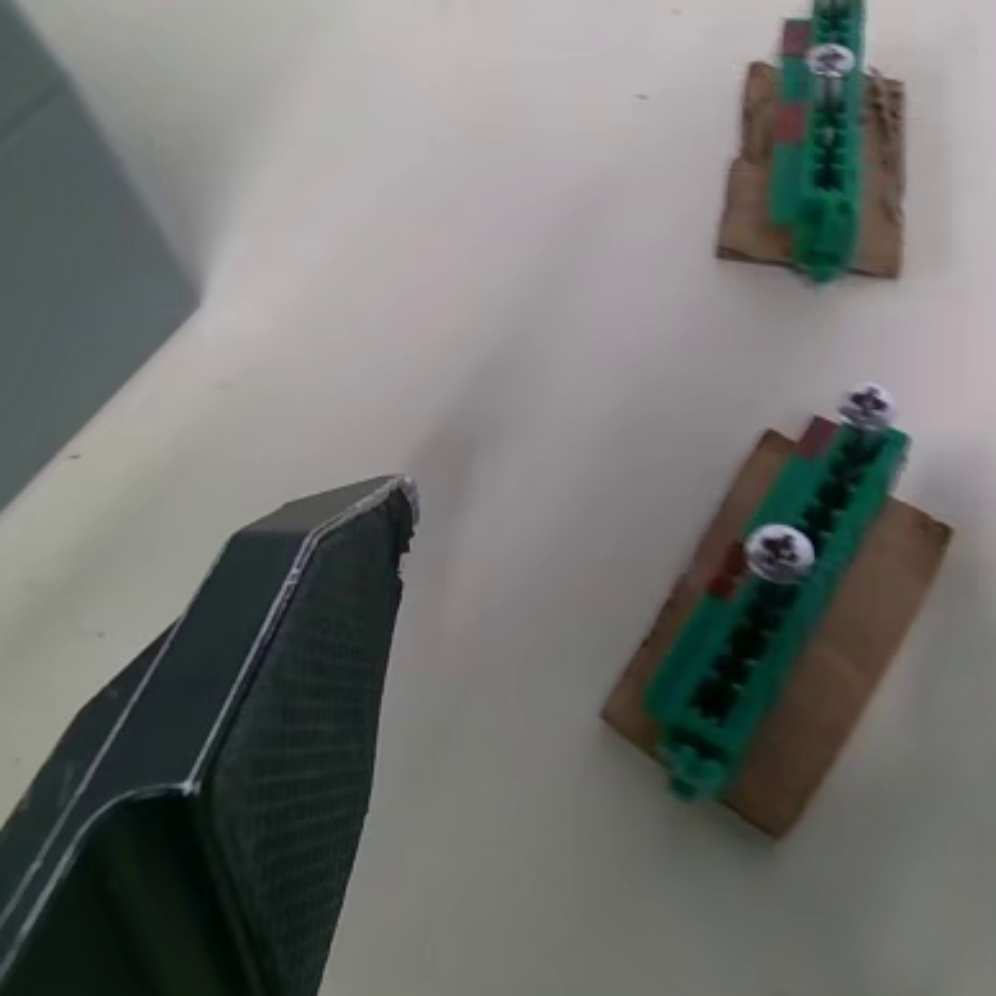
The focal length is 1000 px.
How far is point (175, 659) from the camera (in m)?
0.065
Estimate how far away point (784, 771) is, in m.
0.113
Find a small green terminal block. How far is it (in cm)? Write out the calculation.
Pixel: (715, 687)
Edge pixels: (670, 771), (877, 388)
Apparent size = sqrt((877 - 670)^2 + (771 - 388)^2) = 435 px
Actual size ≈ 4.9 cm
Distance = focal length * actual size / apparent size = 1000 * 4.9 / 435 = 11.3 cm
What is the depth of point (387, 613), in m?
0.100
